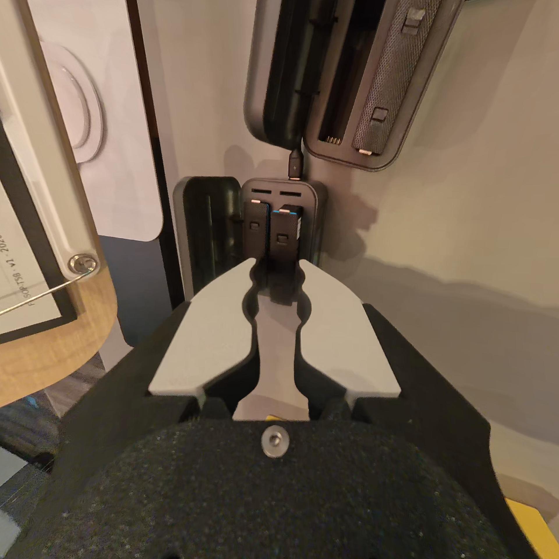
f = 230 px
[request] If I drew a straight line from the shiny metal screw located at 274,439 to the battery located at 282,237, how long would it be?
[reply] 10.2 cm
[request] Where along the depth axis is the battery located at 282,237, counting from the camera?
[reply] 13.5 cm
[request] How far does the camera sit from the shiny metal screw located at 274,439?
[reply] 5.2 cm
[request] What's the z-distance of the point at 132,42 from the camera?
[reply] 17.1 cm
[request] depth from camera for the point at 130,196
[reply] 22.3 cm
